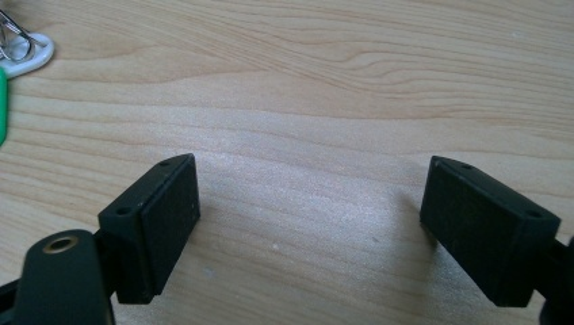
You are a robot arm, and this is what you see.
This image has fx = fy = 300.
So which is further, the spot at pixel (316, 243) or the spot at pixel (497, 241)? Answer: spot at pixel (316, 243)
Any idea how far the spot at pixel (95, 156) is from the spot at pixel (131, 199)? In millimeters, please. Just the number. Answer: 67
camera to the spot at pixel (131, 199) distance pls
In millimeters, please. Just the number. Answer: 61
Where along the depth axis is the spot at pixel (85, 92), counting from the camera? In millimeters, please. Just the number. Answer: 127
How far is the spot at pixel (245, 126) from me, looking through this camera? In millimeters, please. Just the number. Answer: 119
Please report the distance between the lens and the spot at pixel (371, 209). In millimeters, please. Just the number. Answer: 104
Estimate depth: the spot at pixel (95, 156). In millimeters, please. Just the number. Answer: 113
